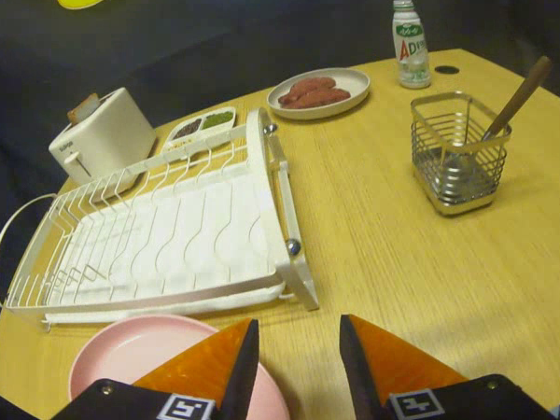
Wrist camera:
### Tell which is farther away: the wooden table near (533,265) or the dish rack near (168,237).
The dish rack.

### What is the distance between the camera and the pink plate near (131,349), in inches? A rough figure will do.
Approx. 10 inches.

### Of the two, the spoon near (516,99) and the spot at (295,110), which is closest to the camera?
The spoon near (516,99).

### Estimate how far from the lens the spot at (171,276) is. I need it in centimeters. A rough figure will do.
Approx. 33 centimeters.

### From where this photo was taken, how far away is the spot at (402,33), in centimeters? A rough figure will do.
Approx. 41 centimeters.

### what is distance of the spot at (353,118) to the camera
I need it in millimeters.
Approx. 483 millimeters.

